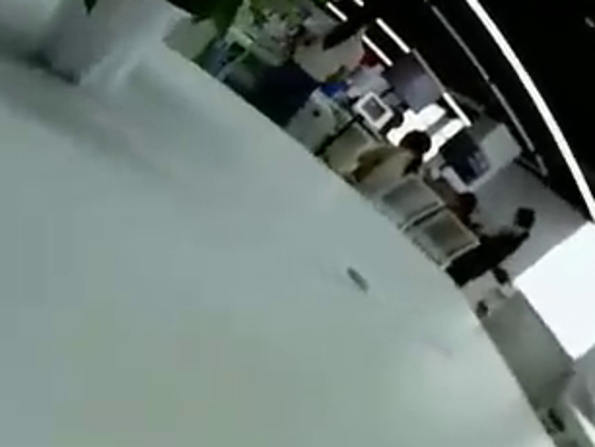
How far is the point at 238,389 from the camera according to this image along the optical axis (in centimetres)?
23.9

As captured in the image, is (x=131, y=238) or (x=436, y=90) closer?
(x=131, y=238)

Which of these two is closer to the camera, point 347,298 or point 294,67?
point 347,298

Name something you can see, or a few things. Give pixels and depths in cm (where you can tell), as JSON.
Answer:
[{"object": "white pot", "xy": [104, 34]}, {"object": "white table", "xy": [90, 346], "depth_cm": 18.9}]

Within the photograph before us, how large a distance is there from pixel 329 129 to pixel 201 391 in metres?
3.133

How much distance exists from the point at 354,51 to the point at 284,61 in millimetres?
459

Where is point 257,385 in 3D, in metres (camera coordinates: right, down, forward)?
(-0.028, 0.104, 0.255)

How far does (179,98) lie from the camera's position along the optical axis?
0.628 m

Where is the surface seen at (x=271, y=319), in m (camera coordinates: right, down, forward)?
(-0.022, 0.078, 0.332)

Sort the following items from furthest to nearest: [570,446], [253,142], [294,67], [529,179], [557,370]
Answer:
[529,179], [294,67], [570,446], [557,370], [253,142]

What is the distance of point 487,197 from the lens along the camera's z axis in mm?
6188

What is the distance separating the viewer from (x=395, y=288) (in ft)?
2.233

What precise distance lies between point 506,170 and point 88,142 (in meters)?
6.971

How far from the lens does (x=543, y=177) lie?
5.667 meters

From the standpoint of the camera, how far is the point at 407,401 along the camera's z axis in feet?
1.262

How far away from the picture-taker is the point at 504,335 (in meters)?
1.475

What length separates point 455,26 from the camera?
4686mm

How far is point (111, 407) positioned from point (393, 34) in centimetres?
720.5
